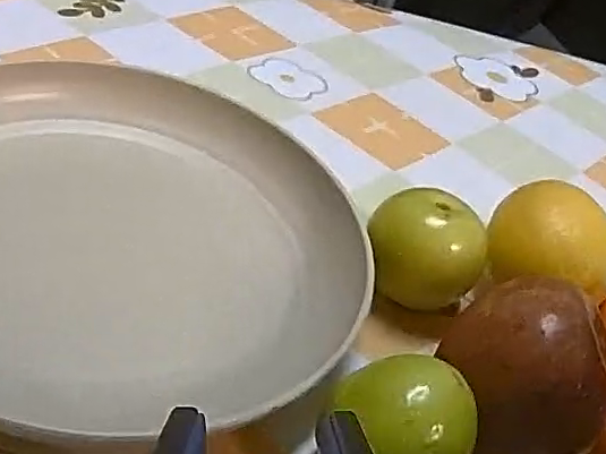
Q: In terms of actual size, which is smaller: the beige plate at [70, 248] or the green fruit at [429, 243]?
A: The green fruit
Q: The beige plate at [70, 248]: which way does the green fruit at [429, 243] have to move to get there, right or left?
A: Left
